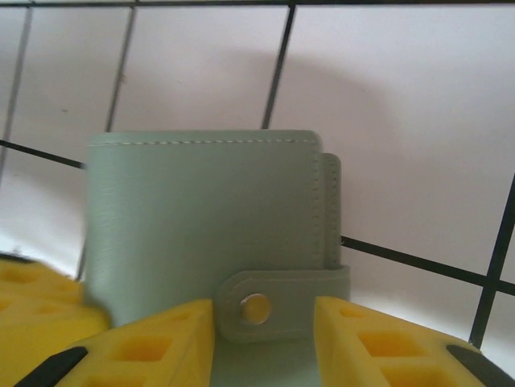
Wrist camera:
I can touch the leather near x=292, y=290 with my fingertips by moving 0.9 cm right, 0.4 cm up and 0.5 cm forward.
